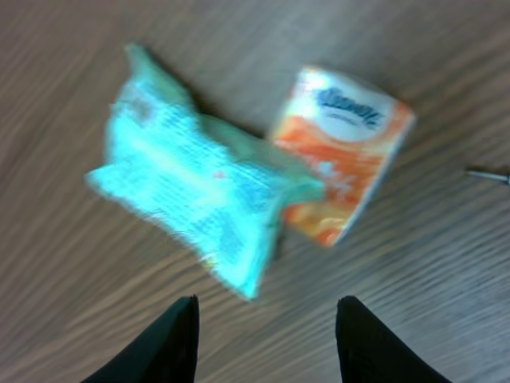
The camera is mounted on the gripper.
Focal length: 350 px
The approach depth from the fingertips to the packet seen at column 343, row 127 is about 7.6 cm.
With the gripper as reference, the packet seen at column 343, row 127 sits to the right.
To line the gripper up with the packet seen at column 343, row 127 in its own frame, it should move 3.3 cm to the right and 3.4 cm up.
